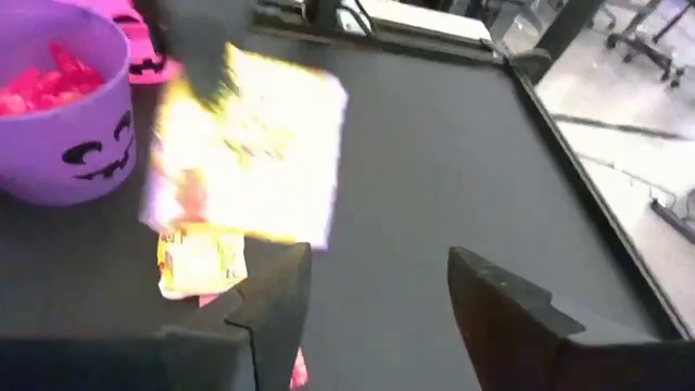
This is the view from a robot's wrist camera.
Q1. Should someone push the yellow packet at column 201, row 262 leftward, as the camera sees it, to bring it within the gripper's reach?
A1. no

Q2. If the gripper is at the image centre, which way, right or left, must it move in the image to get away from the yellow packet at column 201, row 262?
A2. right

